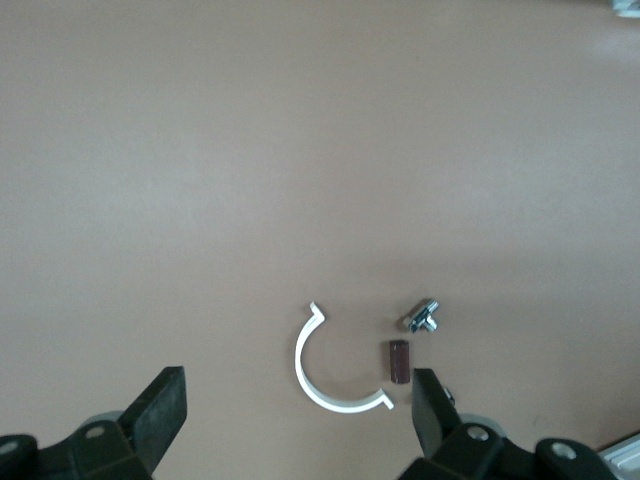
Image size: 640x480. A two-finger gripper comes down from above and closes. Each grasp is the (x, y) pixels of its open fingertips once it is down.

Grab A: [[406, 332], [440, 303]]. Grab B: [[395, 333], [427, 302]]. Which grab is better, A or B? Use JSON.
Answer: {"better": "A", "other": "finger_hits_object"}

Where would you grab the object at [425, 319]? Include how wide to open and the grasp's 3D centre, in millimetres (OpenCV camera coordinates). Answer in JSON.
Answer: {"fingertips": [[412, 304], [436, 331]], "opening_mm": 57, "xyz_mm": [156, 114, 598]}

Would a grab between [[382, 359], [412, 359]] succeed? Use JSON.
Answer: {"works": true}

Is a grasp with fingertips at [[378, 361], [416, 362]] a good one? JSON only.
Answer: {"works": true}

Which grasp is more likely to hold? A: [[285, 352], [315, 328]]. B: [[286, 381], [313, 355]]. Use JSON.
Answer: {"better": "B", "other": "finger_hits_object"}

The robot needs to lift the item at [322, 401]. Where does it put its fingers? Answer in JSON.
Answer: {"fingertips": [[300, 392], [317, 379]]}

